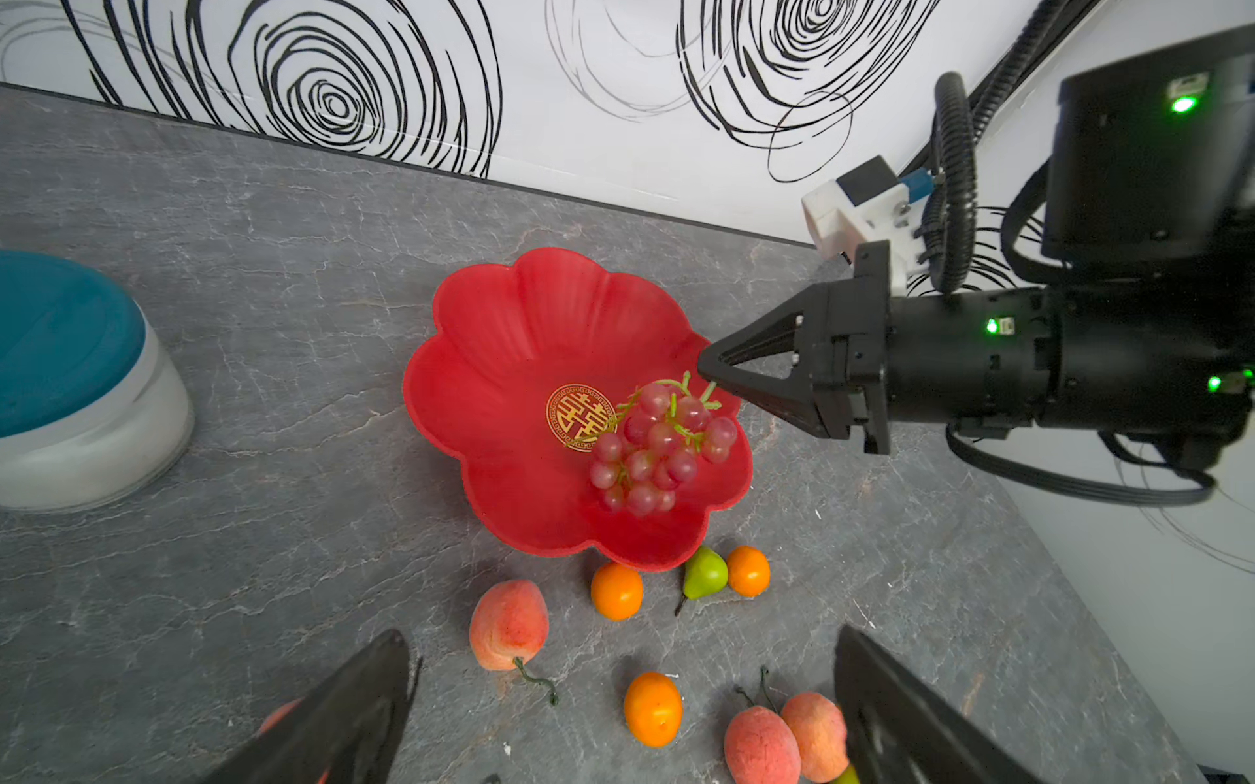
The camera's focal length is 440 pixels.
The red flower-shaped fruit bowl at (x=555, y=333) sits 38.1 cm from the camera.
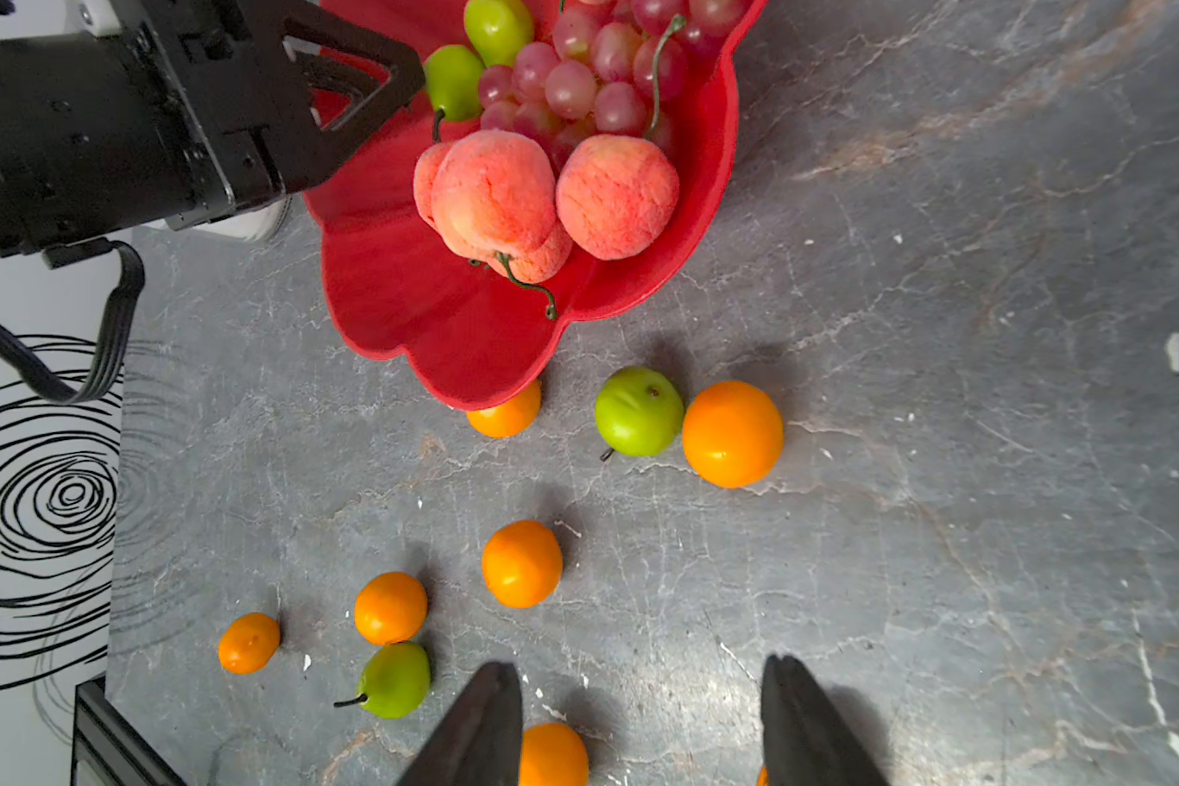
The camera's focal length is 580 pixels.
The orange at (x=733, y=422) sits 17.9 cm from the camera.
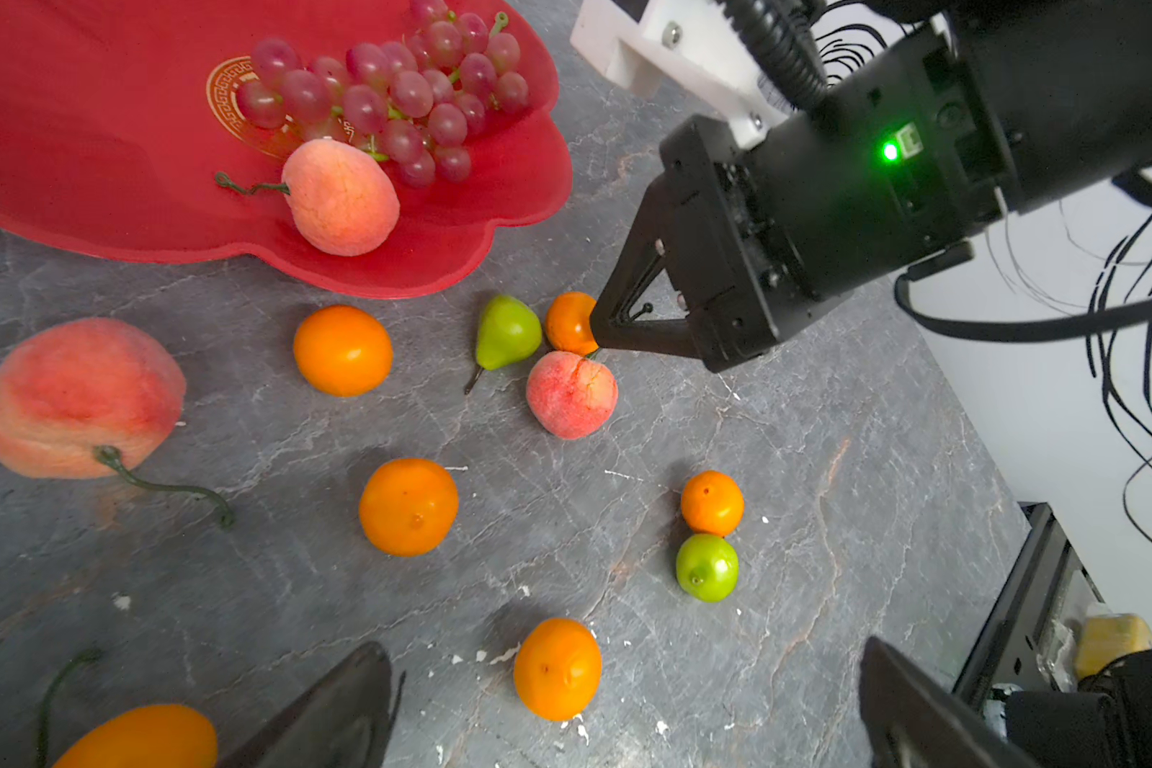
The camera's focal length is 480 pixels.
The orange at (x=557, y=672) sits 17.2 cm from the camera.
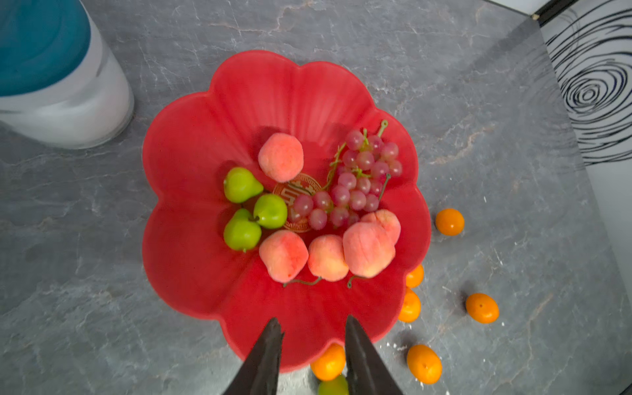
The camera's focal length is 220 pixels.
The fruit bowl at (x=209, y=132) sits 19.0 cm from the camera.
